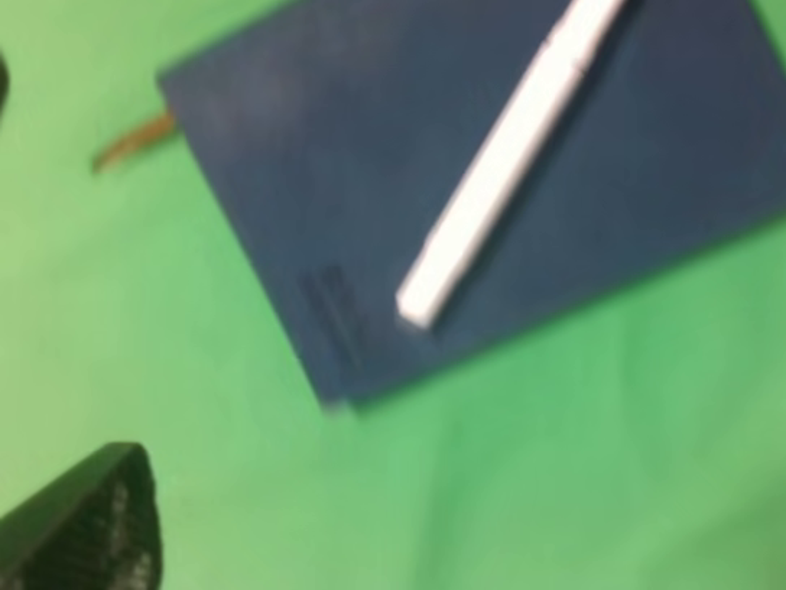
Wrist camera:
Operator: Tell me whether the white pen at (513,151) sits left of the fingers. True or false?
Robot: False
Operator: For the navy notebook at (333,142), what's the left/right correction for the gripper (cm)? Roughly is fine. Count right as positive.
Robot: -5
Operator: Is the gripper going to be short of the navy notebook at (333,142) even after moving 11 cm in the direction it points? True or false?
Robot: True
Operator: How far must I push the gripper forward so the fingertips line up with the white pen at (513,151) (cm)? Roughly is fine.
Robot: 21
